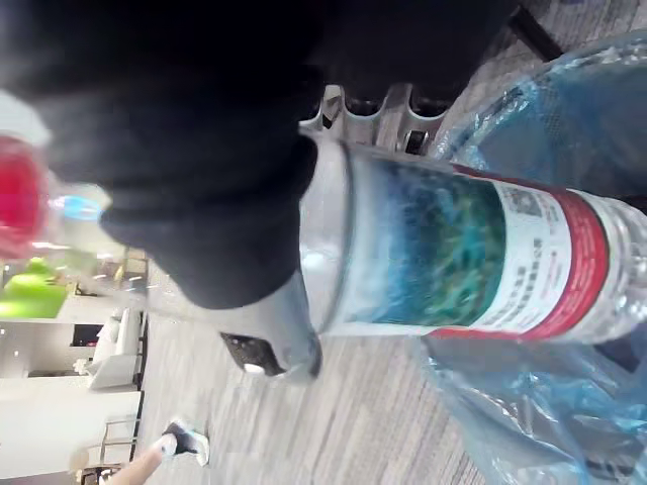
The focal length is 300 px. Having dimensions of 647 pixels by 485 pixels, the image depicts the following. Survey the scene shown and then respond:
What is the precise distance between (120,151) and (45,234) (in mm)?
55

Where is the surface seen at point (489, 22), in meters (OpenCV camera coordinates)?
(0.037, -0.050, 0.065)

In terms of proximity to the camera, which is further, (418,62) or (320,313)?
(320,313)

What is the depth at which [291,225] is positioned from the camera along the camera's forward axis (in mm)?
66

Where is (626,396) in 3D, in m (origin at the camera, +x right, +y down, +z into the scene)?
(0.166, 0.077, 0.159)

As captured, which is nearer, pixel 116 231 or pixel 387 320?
pixel 116 231

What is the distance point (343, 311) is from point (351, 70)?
2.56 inches

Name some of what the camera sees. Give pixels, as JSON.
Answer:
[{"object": "blue bag", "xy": [566, 405]}]

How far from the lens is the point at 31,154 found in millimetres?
83

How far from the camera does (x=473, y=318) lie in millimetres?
109

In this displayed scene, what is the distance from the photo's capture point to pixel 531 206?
0.102 meters

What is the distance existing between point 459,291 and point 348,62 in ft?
0.250

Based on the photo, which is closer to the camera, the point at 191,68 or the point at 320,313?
the point at 191,68

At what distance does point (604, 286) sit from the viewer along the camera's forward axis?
0.092 m

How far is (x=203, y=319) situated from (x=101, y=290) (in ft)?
0.106

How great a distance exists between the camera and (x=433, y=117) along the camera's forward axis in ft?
0.384

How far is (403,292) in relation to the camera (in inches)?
3.82

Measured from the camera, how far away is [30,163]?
8.3cm
